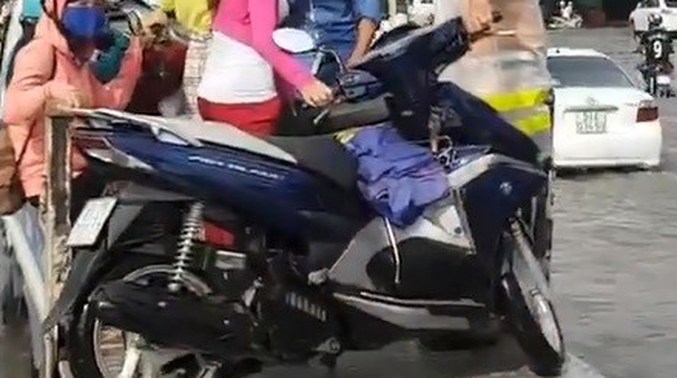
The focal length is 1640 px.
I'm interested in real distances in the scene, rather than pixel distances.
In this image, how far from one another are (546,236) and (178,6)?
6.14 ft

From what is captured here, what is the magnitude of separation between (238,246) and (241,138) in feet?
1.14

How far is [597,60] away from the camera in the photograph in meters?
17.3

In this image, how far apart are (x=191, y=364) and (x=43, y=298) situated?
856 millimetres

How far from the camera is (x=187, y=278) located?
5.18 m

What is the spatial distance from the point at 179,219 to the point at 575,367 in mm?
1577

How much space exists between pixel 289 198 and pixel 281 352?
1.64 feet

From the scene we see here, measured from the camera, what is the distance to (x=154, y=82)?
7.10 m

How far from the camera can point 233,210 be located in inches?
206

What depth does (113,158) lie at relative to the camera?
514cm

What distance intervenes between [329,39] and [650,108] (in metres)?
10.1

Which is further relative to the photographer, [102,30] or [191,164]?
[102,30]

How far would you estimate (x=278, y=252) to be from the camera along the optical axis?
5322 mm

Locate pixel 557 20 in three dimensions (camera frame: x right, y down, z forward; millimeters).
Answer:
(8538, -6564, 64141)

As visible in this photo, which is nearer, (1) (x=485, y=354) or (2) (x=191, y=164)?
(2) (x=191, y=164)

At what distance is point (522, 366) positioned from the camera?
588 cm

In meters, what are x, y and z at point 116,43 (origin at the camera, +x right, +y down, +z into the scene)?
(-0.97, -0.64, 7.15)

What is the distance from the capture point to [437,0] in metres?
6.47

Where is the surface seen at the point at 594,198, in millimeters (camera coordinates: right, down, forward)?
(2293, 82, 14783)

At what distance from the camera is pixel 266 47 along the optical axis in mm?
5647
